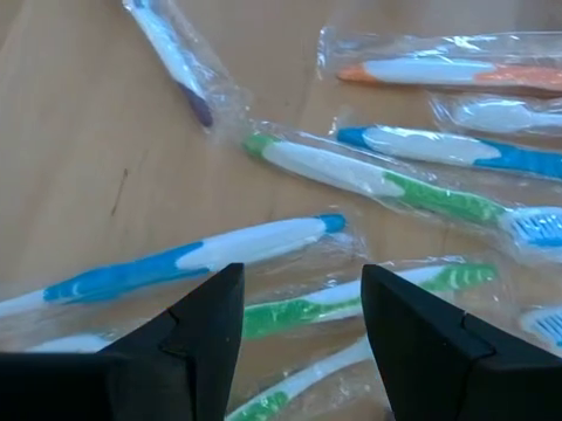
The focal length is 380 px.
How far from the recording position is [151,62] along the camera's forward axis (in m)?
0.172

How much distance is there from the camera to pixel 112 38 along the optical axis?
6.83 inches

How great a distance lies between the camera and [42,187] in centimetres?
15.4

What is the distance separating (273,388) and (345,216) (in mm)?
74

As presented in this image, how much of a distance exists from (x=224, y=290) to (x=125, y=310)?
76 millimetres

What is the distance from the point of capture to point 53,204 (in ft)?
0.501

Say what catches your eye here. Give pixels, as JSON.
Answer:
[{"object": "green-and-white toothbrush", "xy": [357, 297]}]

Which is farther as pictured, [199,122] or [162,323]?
[199,122]

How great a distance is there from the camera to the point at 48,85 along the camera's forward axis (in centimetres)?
16.5

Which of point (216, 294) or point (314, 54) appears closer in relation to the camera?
point (216, 294)

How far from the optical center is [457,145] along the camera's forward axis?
0.557 feet

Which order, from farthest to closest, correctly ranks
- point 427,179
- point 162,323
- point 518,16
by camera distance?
point 518,16
point 427,179
point 162,323

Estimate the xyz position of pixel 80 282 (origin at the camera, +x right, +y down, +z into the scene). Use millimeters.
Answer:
(-74, 27, 137)

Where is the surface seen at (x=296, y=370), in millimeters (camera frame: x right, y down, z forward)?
(6, 61, 145)

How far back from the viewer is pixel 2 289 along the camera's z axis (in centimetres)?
14.3

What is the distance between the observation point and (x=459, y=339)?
0.065 m

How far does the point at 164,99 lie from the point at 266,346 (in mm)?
115

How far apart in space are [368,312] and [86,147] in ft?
0.439
